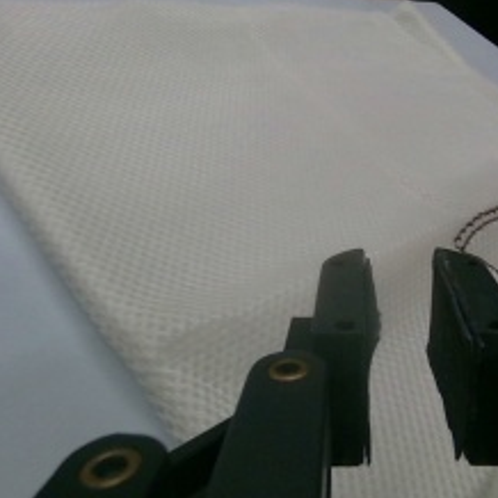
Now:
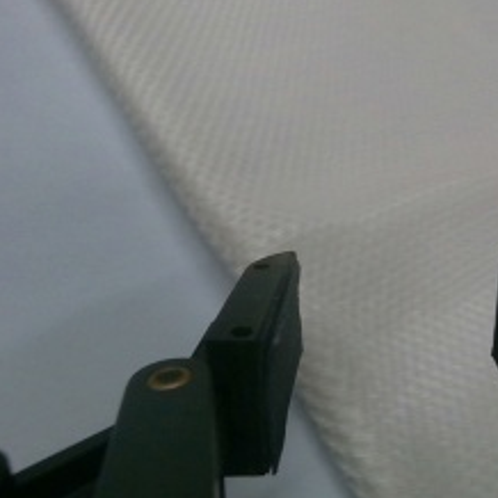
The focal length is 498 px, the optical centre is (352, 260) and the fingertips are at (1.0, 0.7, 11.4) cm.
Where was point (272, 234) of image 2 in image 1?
[162, 333]
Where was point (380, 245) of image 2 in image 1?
[257, 332]
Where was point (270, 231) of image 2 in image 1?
[160, 332]
